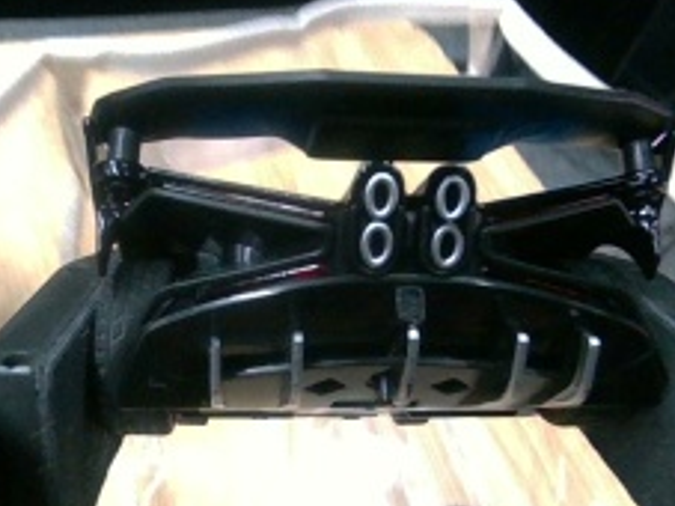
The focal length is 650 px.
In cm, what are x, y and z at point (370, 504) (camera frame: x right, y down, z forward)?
(1.6, 12.6, 32.3)

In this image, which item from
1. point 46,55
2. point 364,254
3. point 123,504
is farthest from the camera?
point 46,55

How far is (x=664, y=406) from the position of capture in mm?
83

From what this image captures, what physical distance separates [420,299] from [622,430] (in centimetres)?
3.8

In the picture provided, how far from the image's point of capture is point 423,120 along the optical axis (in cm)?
8.0

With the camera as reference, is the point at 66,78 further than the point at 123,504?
Yes

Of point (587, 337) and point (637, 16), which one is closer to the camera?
point (587, 337)

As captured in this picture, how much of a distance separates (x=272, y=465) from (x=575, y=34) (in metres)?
1.510

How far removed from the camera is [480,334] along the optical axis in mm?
80

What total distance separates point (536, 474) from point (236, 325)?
316 mm

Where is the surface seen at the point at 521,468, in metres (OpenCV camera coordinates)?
(0.098, 0.115, 0.351)

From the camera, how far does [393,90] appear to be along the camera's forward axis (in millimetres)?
77

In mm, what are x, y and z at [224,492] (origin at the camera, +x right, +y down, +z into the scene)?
(-56, 119, 314)

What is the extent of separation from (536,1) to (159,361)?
1716 mm

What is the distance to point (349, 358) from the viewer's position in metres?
0.079

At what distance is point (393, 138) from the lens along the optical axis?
0.269ft

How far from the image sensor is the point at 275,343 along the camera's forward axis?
0.257ft

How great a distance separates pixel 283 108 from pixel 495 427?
12.71 inches

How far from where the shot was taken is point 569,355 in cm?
8.2

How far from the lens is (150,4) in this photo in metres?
1.387

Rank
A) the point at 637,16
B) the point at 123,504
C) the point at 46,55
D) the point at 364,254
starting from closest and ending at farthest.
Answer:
the point at 364,254 < the point at 123,504 < the point at 46,55 < the point at 637,16
